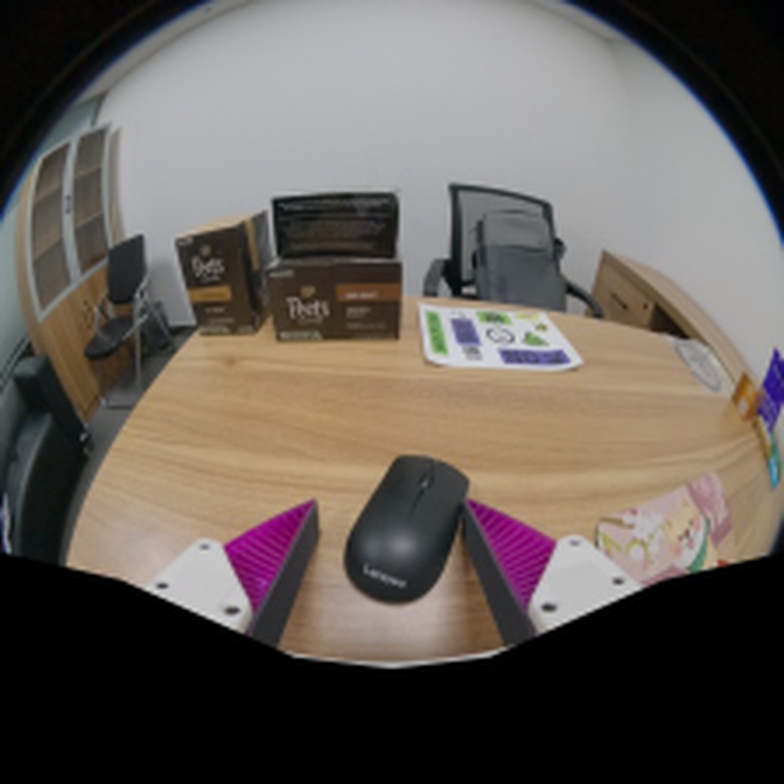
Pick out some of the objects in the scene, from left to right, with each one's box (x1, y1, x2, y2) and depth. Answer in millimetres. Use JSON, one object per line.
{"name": "brown coffee box", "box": [175, 214, 273, 336], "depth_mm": 293}
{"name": "brown coffee box", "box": [266, 256, 402, 340], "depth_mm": 315}
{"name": "black computer mouse", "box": [343, 455, 469, 602], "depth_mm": 147}
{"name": "white printed paper sheet", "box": [420, 304, 584, 371], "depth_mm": 366}
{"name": "black chair", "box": [424, 186, 602, 318], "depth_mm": 882}
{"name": "gray backpack", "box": [472, 210, 567, 312], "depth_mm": 883}

